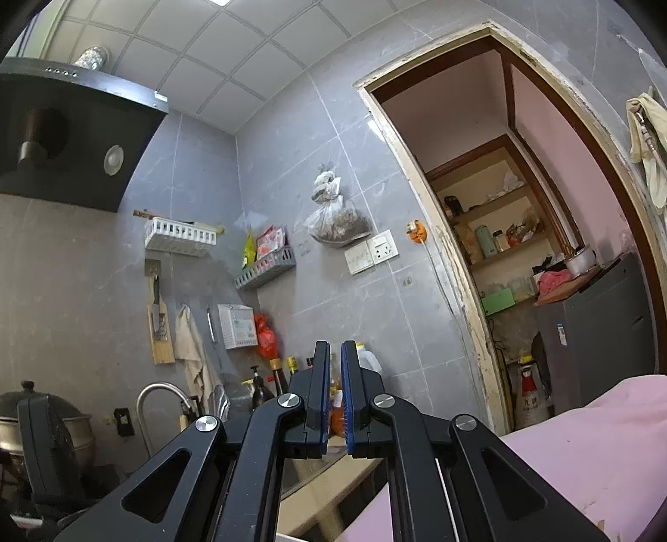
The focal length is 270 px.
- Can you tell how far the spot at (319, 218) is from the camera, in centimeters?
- I'd estimate 83.9 centimeters.
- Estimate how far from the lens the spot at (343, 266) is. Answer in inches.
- 34.6 inches from the camera.
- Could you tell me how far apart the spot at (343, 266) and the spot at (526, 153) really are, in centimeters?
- About 175.2 centimeters.
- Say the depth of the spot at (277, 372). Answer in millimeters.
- Roughly 745 millimeters from the viewpoint.
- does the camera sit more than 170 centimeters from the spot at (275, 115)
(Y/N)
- N
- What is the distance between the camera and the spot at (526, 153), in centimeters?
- Roughly 144.7 centimeters.
